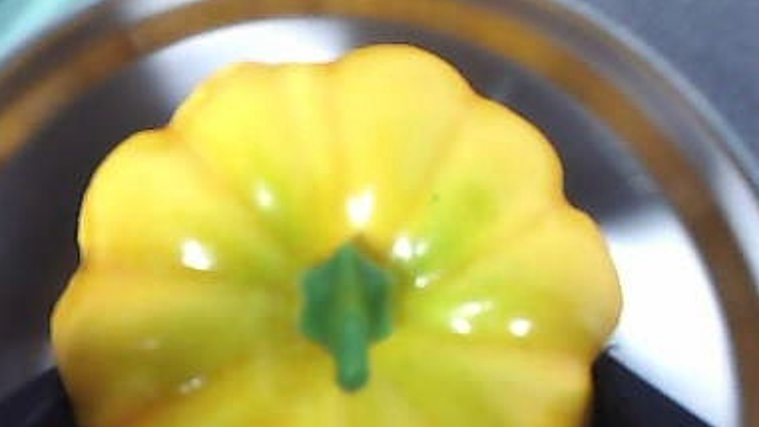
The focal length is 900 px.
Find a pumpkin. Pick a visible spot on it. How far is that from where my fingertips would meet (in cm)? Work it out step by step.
Where the fingertips would meet: pixel (335, 387), depth: about 12.3 cm
Pumpkin: pixel (341, 334), depth: about 9.8 cm
Forward = object depth - fingertip depth = 9.8 - 12.3 = -2.5 cm
Right of the fingertips: about 0.0 cm
Down from the fingertips: about -1.2 cm
Straight-line distance = sqrt(forward^2 + right^2 + down^2) = sqrt((-2.5)^2 + 0.0^2 + (-1.2)^2) = 2.8 cm
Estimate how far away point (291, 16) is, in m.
0.142
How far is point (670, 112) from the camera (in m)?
0.134
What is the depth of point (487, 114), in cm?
11.6
